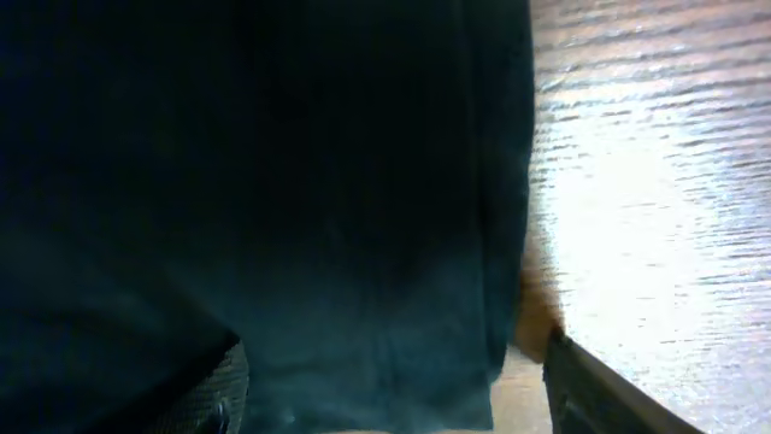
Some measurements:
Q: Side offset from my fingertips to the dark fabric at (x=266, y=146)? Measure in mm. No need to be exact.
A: left: 18 mm
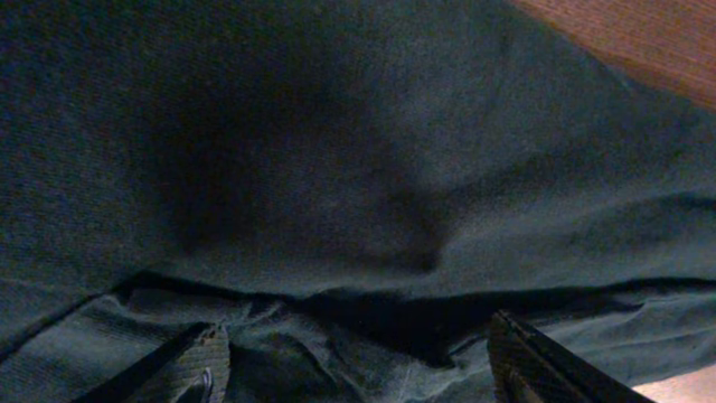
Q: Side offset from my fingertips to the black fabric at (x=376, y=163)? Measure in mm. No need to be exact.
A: right: 5 mm
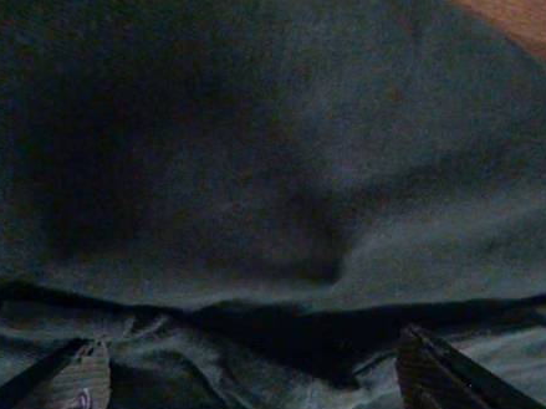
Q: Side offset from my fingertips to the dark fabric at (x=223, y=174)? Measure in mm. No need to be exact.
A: left: 6 mm
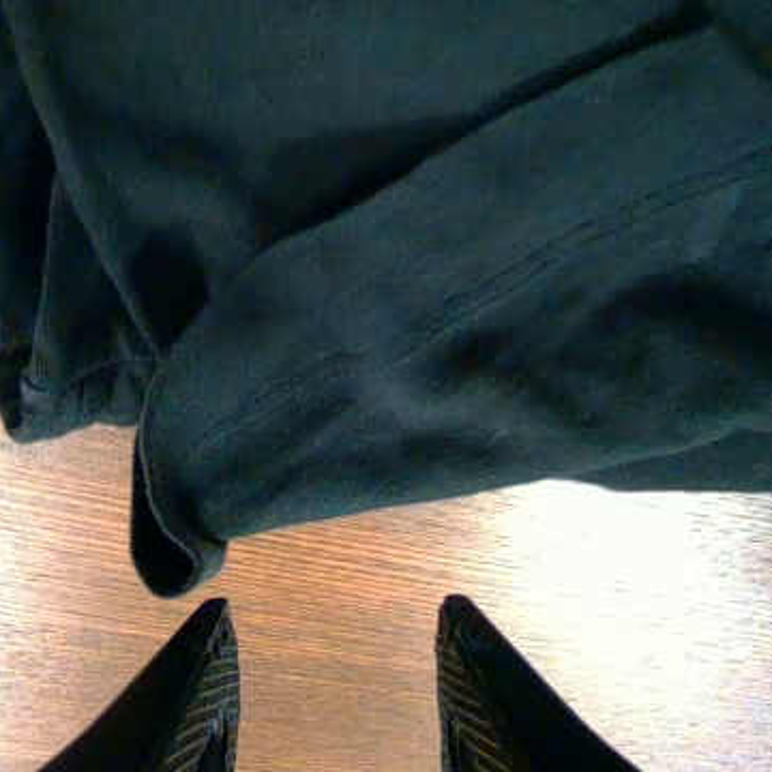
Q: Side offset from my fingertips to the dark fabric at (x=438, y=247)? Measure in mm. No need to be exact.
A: right: 16 mm
